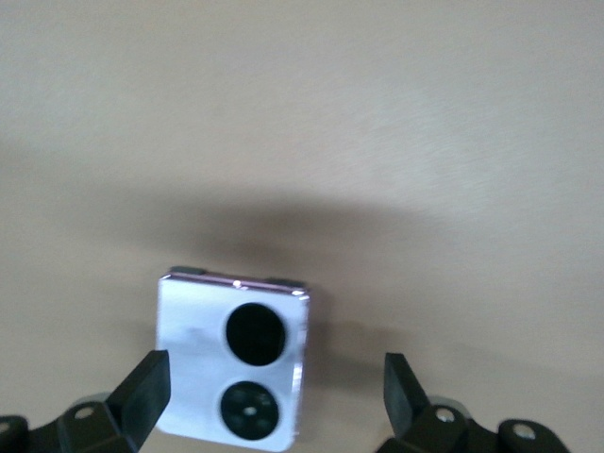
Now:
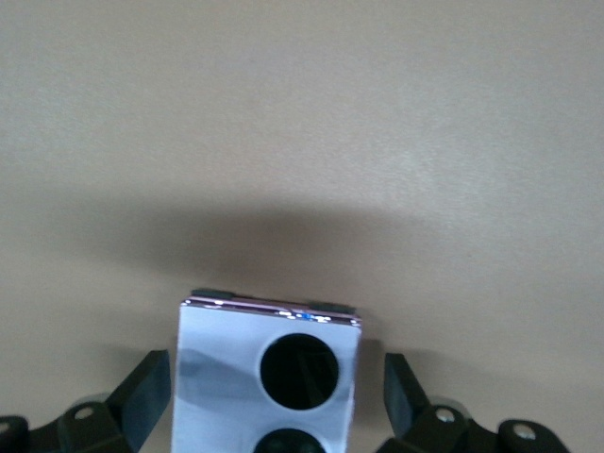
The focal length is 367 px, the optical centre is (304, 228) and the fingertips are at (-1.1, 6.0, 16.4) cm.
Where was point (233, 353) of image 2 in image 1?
[201, 319]
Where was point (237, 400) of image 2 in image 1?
[204, 358]
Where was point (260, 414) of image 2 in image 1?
[223, 370]
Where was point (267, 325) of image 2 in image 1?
[228, 295]
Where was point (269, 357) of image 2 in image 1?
[231, 323]
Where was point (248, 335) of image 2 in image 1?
[213, 304]
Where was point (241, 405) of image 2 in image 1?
[208, 362]
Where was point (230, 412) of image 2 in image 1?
[199, 369]
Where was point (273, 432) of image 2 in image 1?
[235, 385]
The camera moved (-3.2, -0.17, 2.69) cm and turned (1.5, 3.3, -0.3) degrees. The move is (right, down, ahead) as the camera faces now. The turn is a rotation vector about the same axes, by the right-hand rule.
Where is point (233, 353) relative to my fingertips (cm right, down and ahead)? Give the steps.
Match in image 1: (201, 319)
Lens distortion: small
With the camera's turn undone = (201, 319) rotated by (-1.5, -3.3, 0.3) degrees = (176, 330)
Parallax in x = 176 - 233 = -57 px
Pixels from centre = 176 - 304 = -128 px
Depth = (focal length · move right - pixels from centre · move ahead) / parallax = (367 · (-3.2) - (-128) · 2.69) / (-57) = (-1174.4 - (-344.32)) / (-57) = -830.08 / (-57) = 14.6 cm
Right of the camera = (x - centre x) · depth / focal length = (233 - 304) · 14.6 / 367 = -2.8 cm
Down from the camera = (y - centre y) · depth / focal length = (353 - 228) · 14.6 / 367 = 5.0 cm
Offset = (right, down, depth) - fingertips = (-2.8, 5.0, 14.6) - (-1.1, 6.0, 16.4) = (-1.7, -1.0, -1.8) cm
Between the fingers? maybe
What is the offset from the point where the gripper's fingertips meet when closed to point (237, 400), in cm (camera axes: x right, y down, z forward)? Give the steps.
Match in image 1: (204, 358)
Lens distortion: small
With the camera's turn undone = (204, 358) rotated by (-1.5, -3.3, 0.3) degrees = (179, 371)
Parallax in x = 179 - 237 = -58 px
Pixels from centre = 179 - 304 = -125 px
Depth = (focal length · move right - pixels from centre · move ahead) / parallax = (367 · (-3.2) - (-125) · 2.69) / (-58) = (-1174.4 - (-336.25)) / (-58) = -838.15 / (-58) = 14.5 cm
Right of the camera = (x - centre x) · depth / focal length = (237 - 304) · 14.5 / 367 = -2.6 cm
Down from the camera = (y - centre y) · depth / focal length = (400 - 228) · 14.5 / 367 = 6.8 cm
Offset = (right, down, depth) - fingertips = (-2.6, 6.8, 14.5) - (-1.1, 6.0, 16.4) = (-1.5, 0.8, -1.9) cm
Between the fingers? yes
